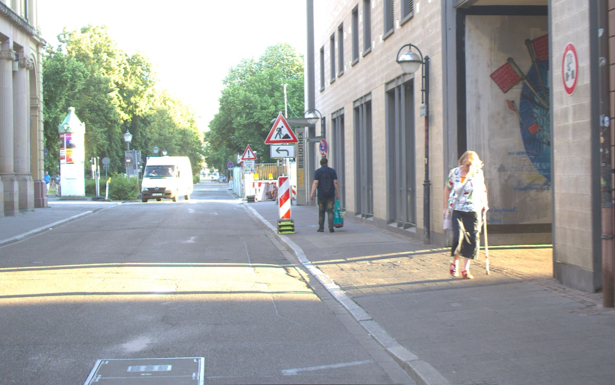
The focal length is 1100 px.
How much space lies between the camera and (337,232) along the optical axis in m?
25.9

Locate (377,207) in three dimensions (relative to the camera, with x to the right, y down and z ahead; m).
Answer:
(1.94, 0.52, 29.73)

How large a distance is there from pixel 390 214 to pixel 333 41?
14.5 metres

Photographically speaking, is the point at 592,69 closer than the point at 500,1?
Yes

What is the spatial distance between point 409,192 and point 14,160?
64.8 ft

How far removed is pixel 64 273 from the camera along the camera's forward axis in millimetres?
17425

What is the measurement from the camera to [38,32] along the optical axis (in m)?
42.5

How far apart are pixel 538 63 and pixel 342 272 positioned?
17.8 feet

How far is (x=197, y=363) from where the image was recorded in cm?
898

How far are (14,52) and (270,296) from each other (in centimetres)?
2809

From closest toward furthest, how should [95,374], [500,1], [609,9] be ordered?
[95,374], [609,9], [500,1]

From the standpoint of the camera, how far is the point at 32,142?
139 feet

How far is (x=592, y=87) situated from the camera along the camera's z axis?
12022mm

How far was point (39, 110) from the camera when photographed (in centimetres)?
4310

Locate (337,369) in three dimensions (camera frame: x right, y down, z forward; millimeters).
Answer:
(253, 1431, 8763)

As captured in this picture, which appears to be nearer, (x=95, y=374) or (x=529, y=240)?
(x=95, y=374)

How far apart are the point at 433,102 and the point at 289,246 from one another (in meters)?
4.71

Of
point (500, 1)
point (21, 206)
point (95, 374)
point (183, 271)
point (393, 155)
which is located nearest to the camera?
point (95, 374)

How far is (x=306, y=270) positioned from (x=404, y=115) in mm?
8849

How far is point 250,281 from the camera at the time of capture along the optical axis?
15922 mm

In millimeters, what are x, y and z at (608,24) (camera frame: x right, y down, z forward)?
(3227, -1729, 11674)

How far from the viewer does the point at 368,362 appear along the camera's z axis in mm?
9090

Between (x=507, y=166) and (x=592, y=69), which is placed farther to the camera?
(x=507, y=166)
